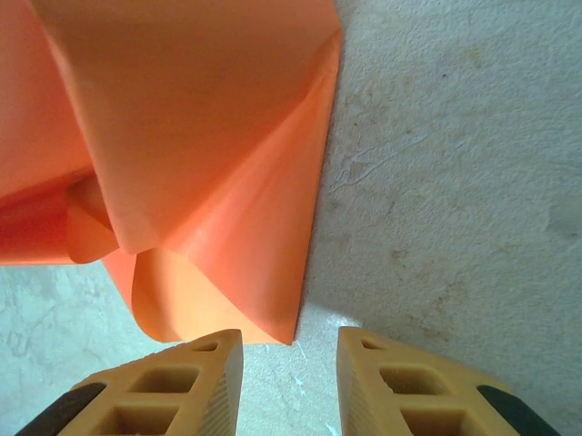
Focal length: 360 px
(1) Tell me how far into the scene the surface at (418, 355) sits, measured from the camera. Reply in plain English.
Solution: Somewhere near 7.5 centimetres.
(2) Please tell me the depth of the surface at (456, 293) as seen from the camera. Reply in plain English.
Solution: I'd say 8.1 centimetres.
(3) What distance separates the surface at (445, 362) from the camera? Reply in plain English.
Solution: Estimated at 7.2 centimetres.
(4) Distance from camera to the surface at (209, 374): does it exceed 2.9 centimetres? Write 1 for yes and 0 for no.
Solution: 1
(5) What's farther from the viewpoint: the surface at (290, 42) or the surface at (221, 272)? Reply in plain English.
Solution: The more distant is the surface at (221, 272).
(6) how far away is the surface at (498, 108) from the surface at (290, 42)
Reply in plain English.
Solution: 4.4 centimetres
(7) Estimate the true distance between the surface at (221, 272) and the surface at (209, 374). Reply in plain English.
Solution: Around 4.8 centimetres.
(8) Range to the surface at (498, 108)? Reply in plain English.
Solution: I'd estimate 6.9 centimetres.
